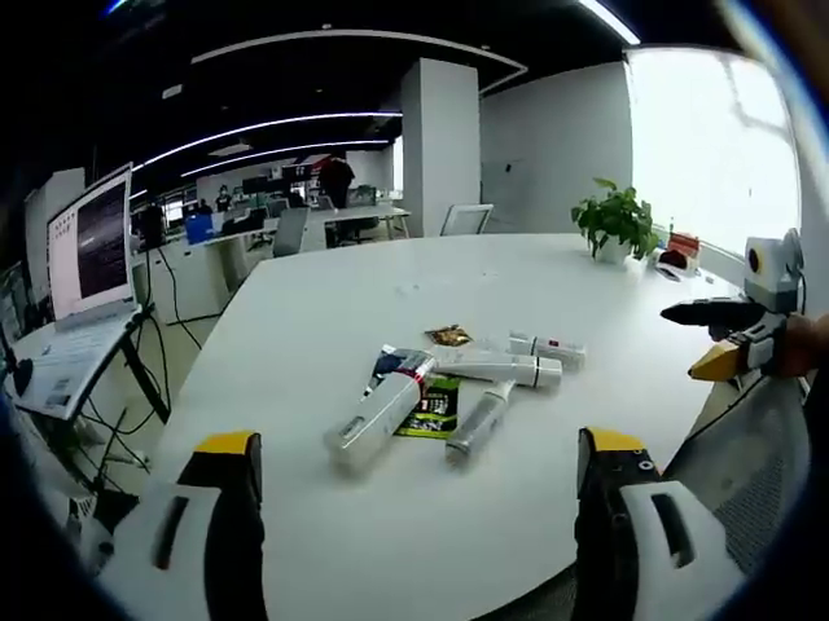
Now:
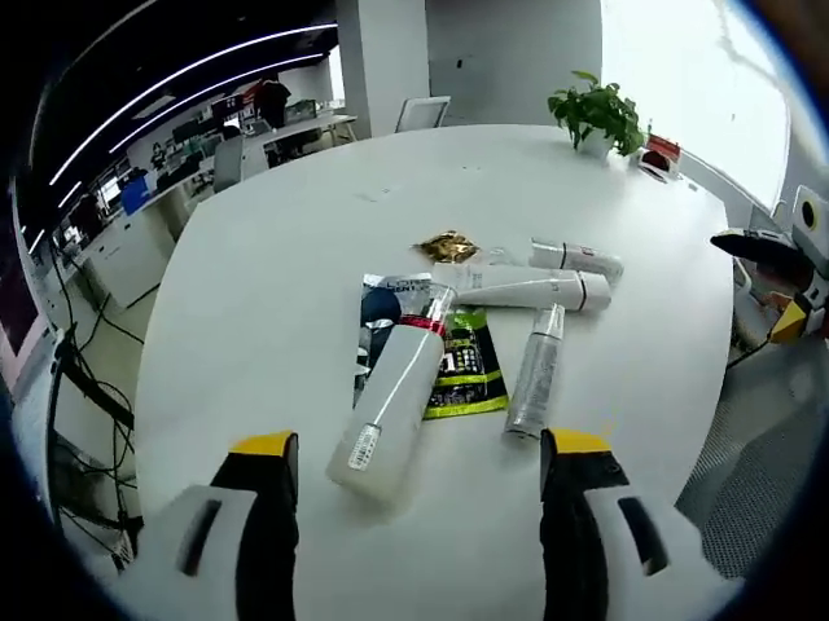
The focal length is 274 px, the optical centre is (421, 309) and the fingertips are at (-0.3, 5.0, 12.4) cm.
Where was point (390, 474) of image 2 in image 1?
[363, 451]
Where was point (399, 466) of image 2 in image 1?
[372, 452]
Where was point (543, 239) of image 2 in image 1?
[518, 334]
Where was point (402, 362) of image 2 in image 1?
[390, 394]
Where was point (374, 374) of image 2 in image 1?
[370, 396]
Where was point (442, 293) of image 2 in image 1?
[428, 360]
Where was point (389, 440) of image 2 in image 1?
[369, 432]
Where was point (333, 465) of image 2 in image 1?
[329, 432]
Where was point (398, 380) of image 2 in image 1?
[386, 405]
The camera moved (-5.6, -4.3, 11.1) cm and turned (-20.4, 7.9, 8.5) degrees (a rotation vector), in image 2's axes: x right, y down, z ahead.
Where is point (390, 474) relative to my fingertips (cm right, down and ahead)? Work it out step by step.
Same point in image 1: (363, 451)
Lens distortion: significant, but it mostly cancels in the depth
Corrected for the turn = (363, 451) rotated by (20.4, -7.9, -8.5) degrees = (344, 354)
Shift in y = 354 − 474 = -120 px
Pixels from centre = 354 − 309 = 45 px
Depth = (focal length × move down − pixels from centre × move ahead) ÷ shift = (274 × (-4.3) − 45 × 11.1) ÷ (-120) = (-1178.2 − 499.5) ÷ (-120) = -1677.7 ÷ (-120) = 14.0 cm
Right of the camera ≈ -1.8 cm
Down from the camera ≈ 9.7 cm
Offset = (right, down, depth) − fingertips = (-1.8, 9.7, 14.0) − (-0.3, 5.0, 12.4) = (-1.5, 4.7, 1.6) cm
Would the fingertips close on that exact spot? no
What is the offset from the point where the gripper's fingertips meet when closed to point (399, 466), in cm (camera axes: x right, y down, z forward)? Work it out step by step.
Same point in image 1: (372, 452)
Lens distortion: significant, but it mostly cancels in the depth
Corrected for the turn = (372, 452) rotated by (20.4, -7.9, -8.5) degrees = (353, 353)
Shift in y = 353 − 466 = -113 px
Pixels from centre = 353 − 309 = 44 px
Depth = (focal length × move down − pixels from centre × move ahead) ÷ shift = (274 × (-4.3) − 44 × 11.1) ÷ (-113) = (-1178.2 − 488.4) ÷ (-113) = -1666.6 ÷ (-113) = 14.7 cm
Right of the camera ≈ -1.3 cm
Down from the camera ≈ 9.5 cm
Offset = (right, down, depth) − fingertips = (-1.3, 9.5, 14.7) − (-0.3, 5.0, 12.4) = (-1.0, 4.5, 2.3) cm
Would the fingertips close on that exact spot? no
